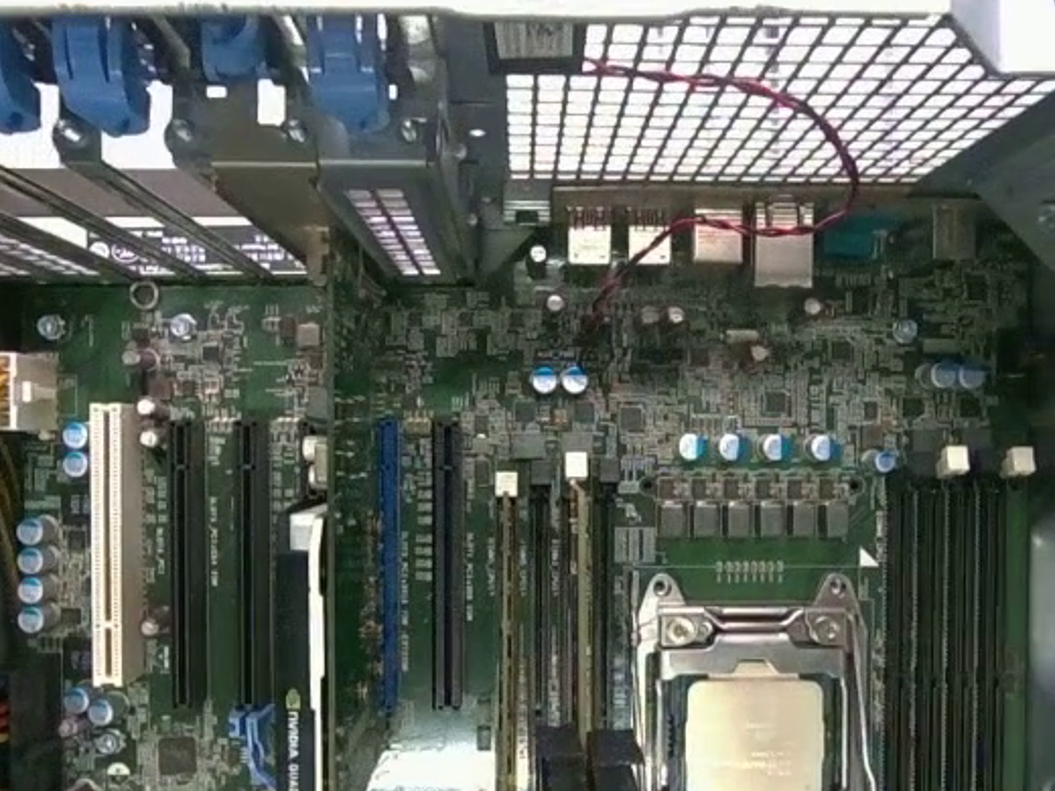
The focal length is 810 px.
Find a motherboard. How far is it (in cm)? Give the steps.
Position in the image: (678, 510)
Endpoints: (23, 597), (1026, 545)
Span in pixels = √((1026 - 23)² + (597 - 545)²) = 1004 px
True span ≈ 31.6 cm
Depth = focal length × true span / span in pixels = 810 × 31.6 / 1004 = 25.5 cm
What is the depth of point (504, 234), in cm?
24.9
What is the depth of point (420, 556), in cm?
25.5
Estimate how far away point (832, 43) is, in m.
0.140
